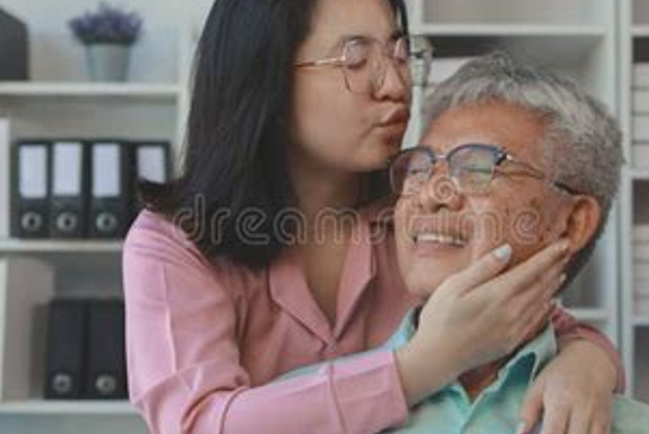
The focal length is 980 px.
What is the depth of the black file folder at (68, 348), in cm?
260.7
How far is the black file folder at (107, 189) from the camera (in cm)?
259.4
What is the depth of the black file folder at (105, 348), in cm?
260.4
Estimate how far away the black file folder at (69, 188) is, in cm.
258.4
